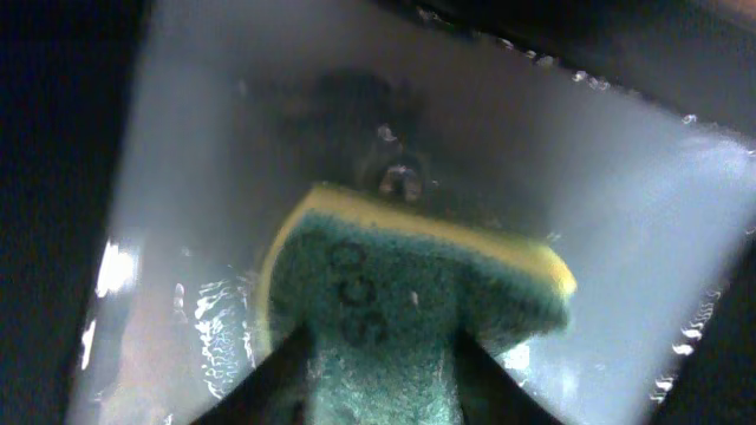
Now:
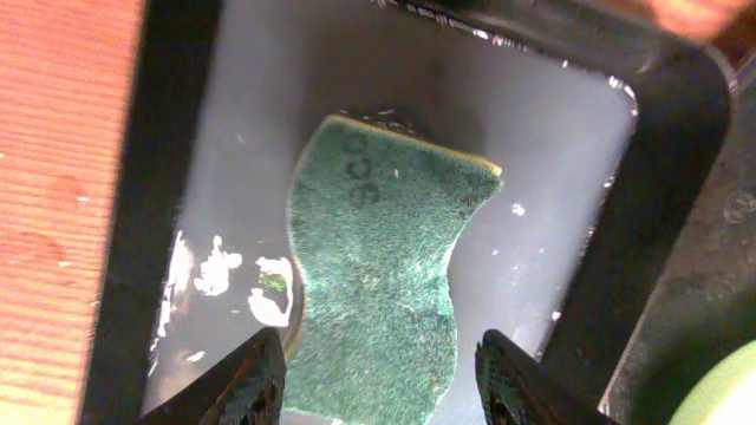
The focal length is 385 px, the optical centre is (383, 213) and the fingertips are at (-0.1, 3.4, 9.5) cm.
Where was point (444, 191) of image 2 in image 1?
[484, 318]
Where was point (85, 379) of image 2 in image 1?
out of view
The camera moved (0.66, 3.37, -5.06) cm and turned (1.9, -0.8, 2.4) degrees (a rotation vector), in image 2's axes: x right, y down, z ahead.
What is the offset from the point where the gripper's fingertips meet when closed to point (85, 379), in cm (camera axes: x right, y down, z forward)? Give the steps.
Match in image 1: out of view, so can't triangulate
Depth ≈ 14.0 cm
Right of the camera ≈ -11.0 cm
Down from the camera ≈ 6.1 cm
Offset = (right, down, depth) - fingertips = (-11.0, 6.1, 14.0) - (-0.1, 3.4, 9.5) = (-10.9, 2.7, 4.5) cm
If I closed now, would that point be between the fingertips? no
